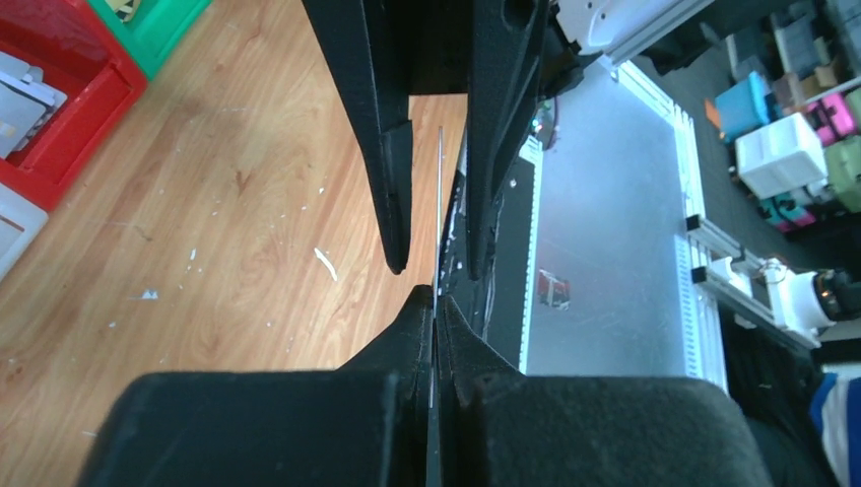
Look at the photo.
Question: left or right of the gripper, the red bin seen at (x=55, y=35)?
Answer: left

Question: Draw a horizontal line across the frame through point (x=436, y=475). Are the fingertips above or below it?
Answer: The fingertips appear above point (x=436, y=475) in the frame.

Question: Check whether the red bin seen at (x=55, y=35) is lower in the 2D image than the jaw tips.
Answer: No.

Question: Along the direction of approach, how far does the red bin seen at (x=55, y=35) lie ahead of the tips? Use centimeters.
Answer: It's 21.0 cm.

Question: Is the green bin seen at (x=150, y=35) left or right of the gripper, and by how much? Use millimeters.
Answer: From here, 217 mm left.

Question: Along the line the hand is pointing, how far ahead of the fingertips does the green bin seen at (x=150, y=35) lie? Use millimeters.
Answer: Roughly 241 mm.

